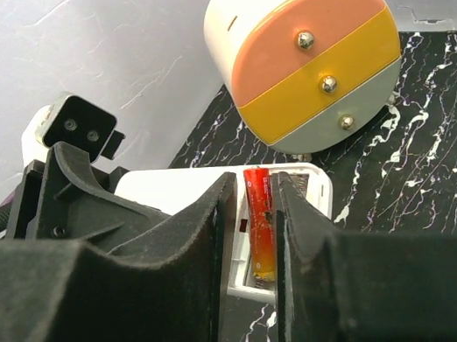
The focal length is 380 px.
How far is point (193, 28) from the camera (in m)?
0.769
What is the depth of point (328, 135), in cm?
54.8
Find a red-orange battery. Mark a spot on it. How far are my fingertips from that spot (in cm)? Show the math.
Where the fingertips would meet: at (251, 181), depth ~ 14.9 cm
Red-orange battery: at (254, 175), depth ~ 15.1 cm
Ahead = object depth - fingertip depth = 15.1 - 14.9 = 0.2 cm
Right of the fingertips ~ 0.1 cm
Down from the fingertips ~ -0.2 cm
Total distance = sqrt(ahead**2 + right**2 + down**2) = sqrt(0.2**2 + 0.1**2 + (-0.2)**2) = 0.3 cm
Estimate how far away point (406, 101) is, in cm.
58.2
